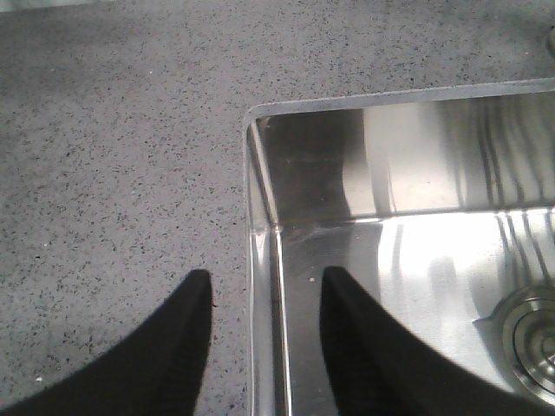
Which is at a greater distance from the camera, the point at x=369, y=67 or the point at x=140, y=317? Format: JSON Answer: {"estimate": "point at x=369, y=67"}
What's the camera's distance to the point at x=231, y=220 in mm? Format: JSON Answer: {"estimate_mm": 311}
The point at x=139, y=31 — depth in mm? Format: JSON Answer: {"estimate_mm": 448}
